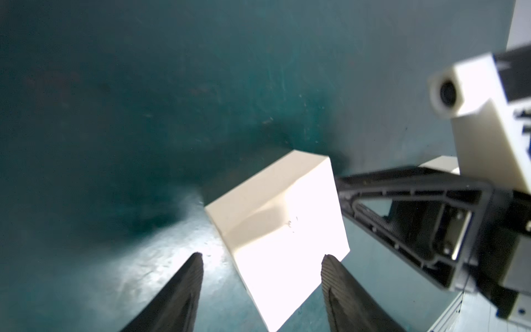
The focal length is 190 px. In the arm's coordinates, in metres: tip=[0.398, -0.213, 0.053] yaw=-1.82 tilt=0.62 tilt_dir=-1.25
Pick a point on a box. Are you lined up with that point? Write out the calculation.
Box: pixel (281, 218)
Spot straight below the gripper: (259, 262)
Error right in the picture ≈ 0.015 m
Error up in the picture ≈ 0.018 m
Picture right, in the arm's axes = (cos(yaw), sin(yaw)) = (cos(-1.82), sin(-1.82)) = (-0.247, -0.969)
Picture up, in the arm's axes = (-sin(yaw), cos(yaw)) = (0.969, -0.247)
Move = error right * picture right + error up * picture up = 0.015 * (-0.247, -0.969) + 0.018 * (0.969, -0.247) = (0.014, -0.019) m
Goal = tip + move = (0.398, -0.213) + (0.014, -0.019) = (0.412, -0.232) m
Length of the move = sqrt(0.014^2 + (-0.019)^2) = 0.024 m
Lined up (within 0.02 m)? 0.024 >= 0.02, so no
